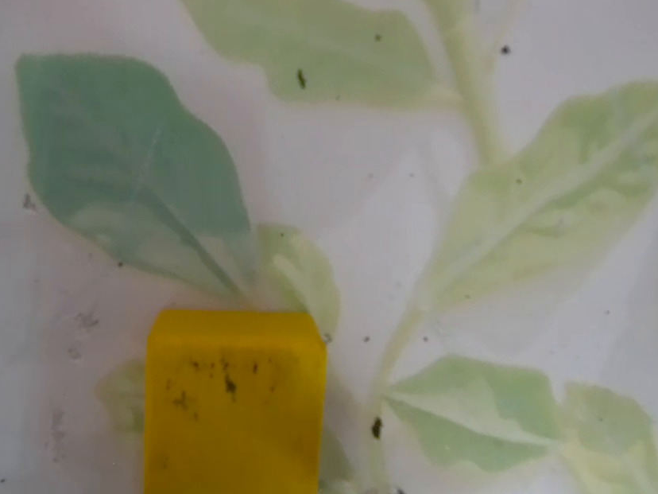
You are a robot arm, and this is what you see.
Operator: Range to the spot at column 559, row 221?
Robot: Approx. 10.5cm.
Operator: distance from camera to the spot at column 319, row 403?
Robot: Approx. 8.6cm.
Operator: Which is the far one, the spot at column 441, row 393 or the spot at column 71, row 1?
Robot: The spot at column 441, row 393.
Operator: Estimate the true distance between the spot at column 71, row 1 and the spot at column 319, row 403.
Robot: Approx. 7.4cm.
